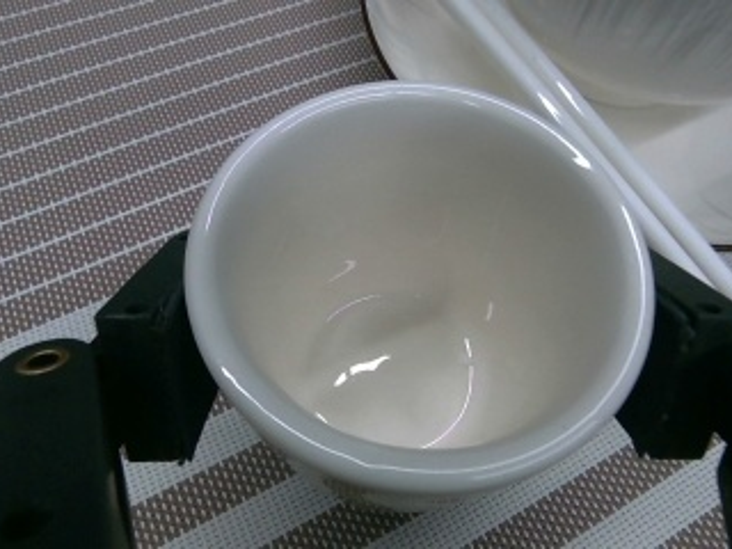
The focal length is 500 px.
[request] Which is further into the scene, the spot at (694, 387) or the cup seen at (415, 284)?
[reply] cup seen at (415, 284)
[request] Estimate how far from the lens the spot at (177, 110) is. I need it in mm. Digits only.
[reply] 171
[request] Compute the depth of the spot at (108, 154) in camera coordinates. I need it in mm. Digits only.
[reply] 163
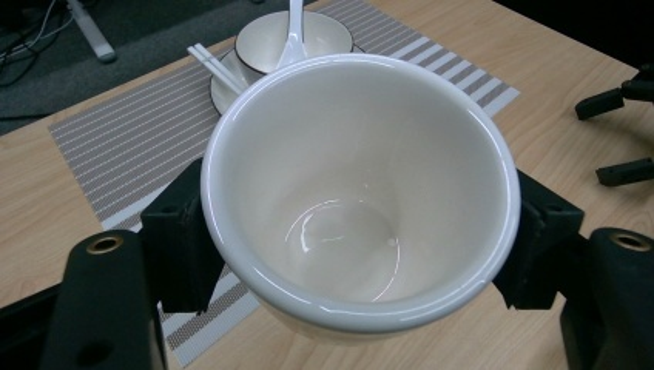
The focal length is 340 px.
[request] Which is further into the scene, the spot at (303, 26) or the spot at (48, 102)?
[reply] spot at (48, 102)
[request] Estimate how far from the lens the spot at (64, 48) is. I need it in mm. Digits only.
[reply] 1487
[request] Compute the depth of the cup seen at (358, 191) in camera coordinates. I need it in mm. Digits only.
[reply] 129
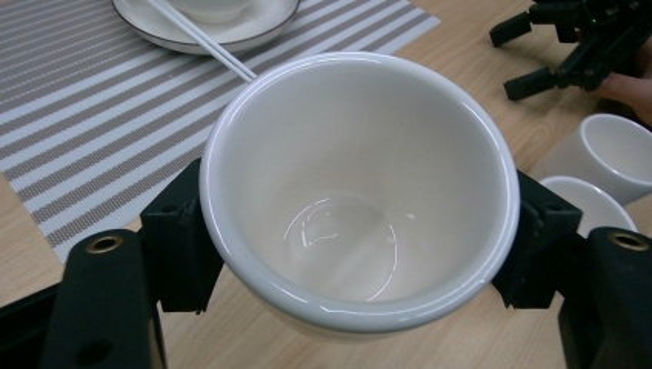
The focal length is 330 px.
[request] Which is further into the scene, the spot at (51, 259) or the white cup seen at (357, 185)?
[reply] spot at (51, 259)
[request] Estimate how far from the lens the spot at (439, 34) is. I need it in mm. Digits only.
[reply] 395
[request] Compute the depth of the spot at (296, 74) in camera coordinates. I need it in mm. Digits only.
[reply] 93
